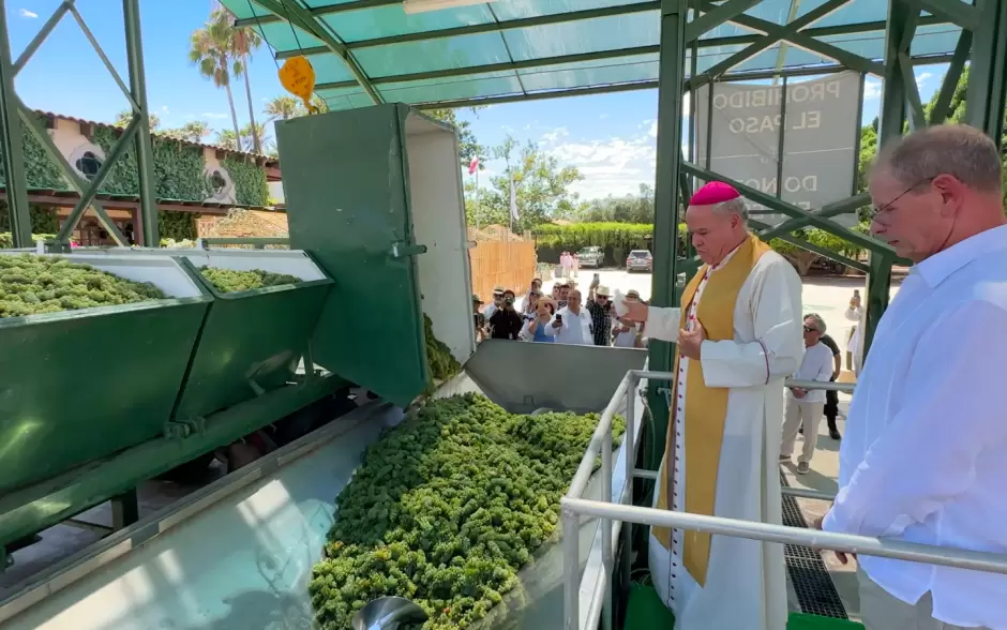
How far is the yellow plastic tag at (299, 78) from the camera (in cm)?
422.3
